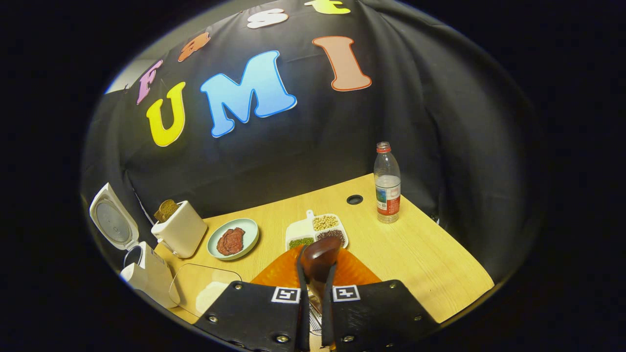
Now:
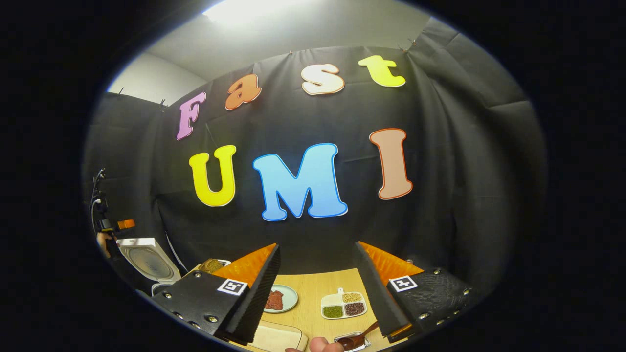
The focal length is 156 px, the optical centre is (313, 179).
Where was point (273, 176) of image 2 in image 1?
[218, 90]
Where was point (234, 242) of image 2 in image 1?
[192, 179]
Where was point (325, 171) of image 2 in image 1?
[268, 71]
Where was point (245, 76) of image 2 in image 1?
[197, 36]
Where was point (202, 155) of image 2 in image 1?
[157, 102]
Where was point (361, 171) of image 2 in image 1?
[307, 69]
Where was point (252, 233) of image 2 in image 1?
[205, 160]
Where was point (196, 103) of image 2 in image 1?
[154, 70]
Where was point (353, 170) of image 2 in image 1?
[298, 69]
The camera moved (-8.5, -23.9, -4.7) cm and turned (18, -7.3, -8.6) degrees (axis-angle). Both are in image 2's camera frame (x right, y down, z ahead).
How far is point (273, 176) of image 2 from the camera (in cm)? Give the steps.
Match in image 1: (218, 90)
Lens distortion: too large to triangulate
Depth ≈ 58.5 cm
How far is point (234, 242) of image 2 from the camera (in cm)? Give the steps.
Match in image 1: (192, 179)
Lens distortion: too large to triangulate
Depth ≈ 61.5 cm
